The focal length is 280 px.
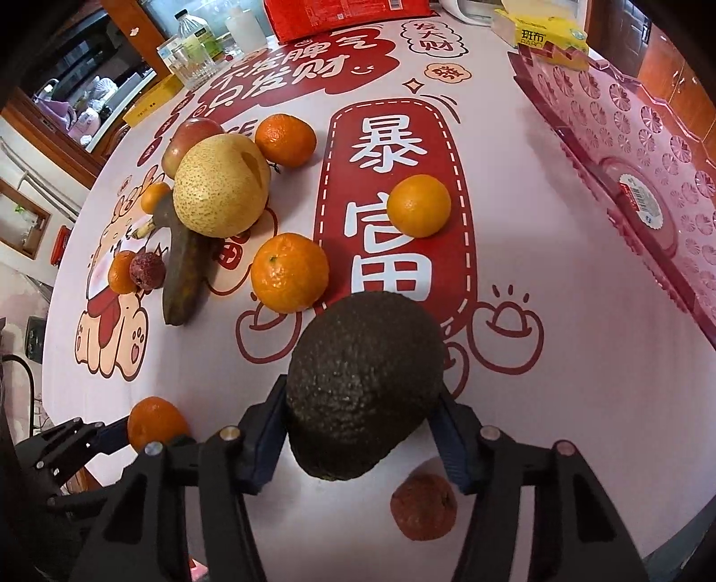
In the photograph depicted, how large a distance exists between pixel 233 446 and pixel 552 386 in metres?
0.144

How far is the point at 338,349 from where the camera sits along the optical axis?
8.5 centimetres

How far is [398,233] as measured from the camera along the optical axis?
15.1 centimetres

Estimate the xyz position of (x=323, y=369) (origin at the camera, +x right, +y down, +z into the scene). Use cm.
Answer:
(-1.1, 1.9, 8.5)

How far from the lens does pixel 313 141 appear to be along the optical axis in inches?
6.47

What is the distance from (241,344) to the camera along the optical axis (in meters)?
0.153

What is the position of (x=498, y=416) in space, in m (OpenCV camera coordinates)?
(0.068, 0.053, 0.114)

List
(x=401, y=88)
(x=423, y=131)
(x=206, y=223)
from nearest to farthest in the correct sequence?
(x=206, y=223), (x=423, y=131), (x=401, y=88)

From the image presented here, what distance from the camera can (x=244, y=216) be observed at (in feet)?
0.465

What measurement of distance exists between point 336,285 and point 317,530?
141 millimetres

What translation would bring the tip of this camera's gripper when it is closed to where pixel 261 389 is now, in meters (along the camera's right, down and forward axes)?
(-0.056, 0.009, 0.013)

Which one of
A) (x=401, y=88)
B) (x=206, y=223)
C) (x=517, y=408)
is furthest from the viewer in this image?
(x=401, y=88)

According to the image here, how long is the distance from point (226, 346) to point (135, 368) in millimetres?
111

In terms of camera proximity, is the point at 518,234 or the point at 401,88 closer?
the point at 518,234

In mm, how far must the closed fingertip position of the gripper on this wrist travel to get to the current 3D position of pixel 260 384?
59

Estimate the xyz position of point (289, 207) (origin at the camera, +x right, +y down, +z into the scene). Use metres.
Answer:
(-0.047, -0.068, 0.173)

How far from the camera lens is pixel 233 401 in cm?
14.4

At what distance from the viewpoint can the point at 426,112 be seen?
0.583 ft

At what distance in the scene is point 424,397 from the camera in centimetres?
8.3

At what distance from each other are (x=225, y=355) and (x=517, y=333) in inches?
6.57

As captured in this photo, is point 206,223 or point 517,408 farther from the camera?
point 206,223

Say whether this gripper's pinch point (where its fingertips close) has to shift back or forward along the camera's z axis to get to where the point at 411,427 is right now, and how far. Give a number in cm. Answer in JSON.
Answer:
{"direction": "back", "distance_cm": 4.4}

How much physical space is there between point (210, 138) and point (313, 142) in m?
0.073

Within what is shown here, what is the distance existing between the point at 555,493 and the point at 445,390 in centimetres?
5.8

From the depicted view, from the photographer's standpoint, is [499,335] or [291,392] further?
[499,335]

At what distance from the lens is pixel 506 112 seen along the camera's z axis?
0.540 feet

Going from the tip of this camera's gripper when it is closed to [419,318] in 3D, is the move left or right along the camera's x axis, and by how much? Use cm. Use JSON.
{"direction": "right", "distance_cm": 1.9}
